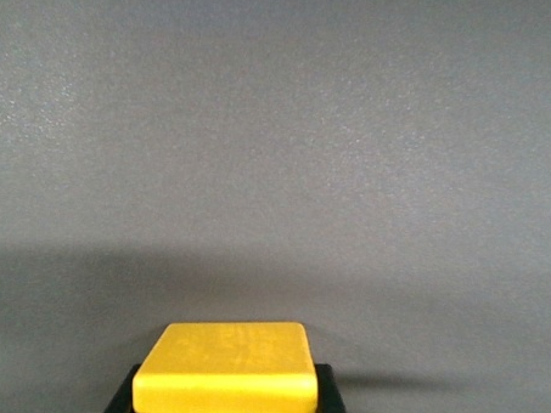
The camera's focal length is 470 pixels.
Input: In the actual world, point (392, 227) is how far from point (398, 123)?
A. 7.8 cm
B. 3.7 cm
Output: B. 3.7 cm
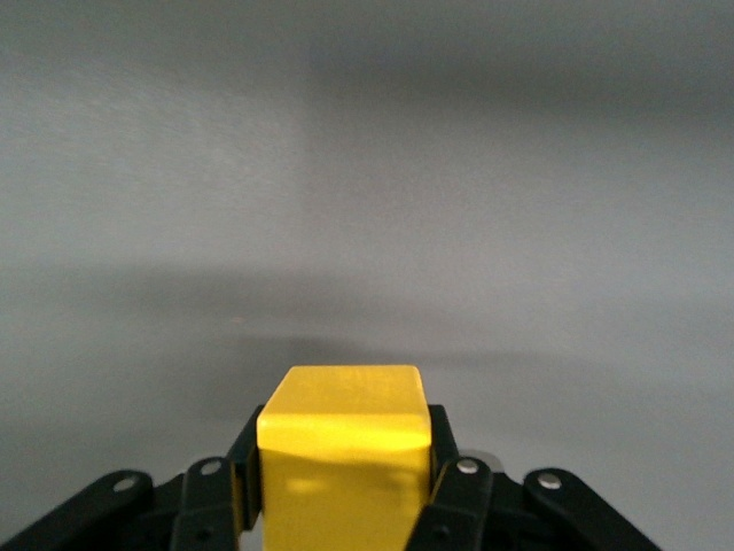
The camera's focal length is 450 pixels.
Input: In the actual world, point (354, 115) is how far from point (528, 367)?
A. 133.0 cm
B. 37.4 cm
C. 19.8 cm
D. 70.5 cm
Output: C. 19.8 cm
